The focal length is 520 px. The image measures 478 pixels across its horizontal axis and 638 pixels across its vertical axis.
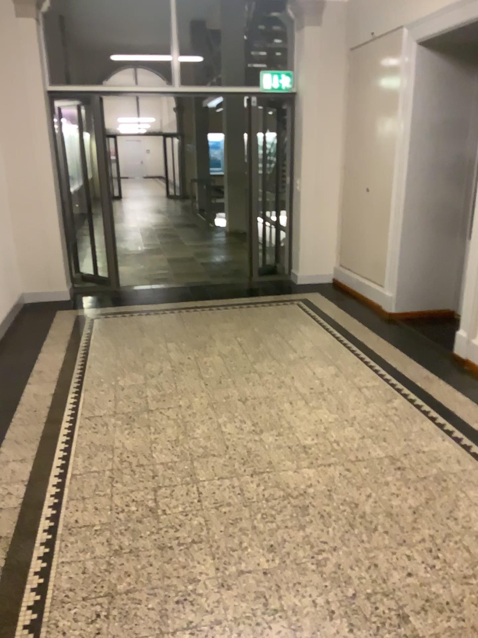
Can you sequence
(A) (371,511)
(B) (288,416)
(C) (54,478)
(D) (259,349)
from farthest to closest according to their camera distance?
1. (D) (259,349)
2. (B) (288,416)
3. (C) (54,478)
4. (A) (371,511)

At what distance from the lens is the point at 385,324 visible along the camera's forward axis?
468 centimetres

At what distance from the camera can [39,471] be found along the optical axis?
103 inches

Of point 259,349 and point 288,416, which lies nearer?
point 288,416

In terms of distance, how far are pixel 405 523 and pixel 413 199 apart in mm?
3182

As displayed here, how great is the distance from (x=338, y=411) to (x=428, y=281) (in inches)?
87.7

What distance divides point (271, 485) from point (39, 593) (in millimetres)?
1076

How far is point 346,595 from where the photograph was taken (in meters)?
1.87

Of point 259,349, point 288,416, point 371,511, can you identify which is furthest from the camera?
point 259,349

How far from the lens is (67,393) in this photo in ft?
11.4

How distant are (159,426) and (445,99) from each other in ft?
11.9

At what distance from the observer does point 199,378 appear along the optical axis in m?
3.68

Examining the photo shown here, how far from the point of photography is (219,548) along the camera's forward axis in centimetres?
210

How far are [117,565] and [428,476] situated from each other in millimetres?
1509

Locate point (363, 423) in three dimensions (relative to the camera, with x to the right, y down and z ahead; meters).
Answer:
(0.73, 0.65, 3.05)

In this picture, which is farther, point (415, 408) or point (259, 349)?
point (259, 349)

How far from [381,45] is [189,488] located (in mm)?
4325

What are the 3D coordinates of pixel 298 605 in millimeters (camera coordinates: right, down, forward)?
(213, 1027, 1831)

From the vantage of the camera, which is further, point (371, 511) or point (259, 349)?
point (259, 349)

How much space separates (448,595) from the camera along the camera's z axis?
1.87m

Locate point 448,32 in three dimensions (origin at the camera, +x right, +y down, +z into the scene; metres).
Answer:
(1.58, -2.10, 3.93)

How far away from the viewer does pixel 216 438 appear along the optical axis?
291 cm

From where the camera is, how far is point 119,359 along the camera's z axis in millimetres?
4035
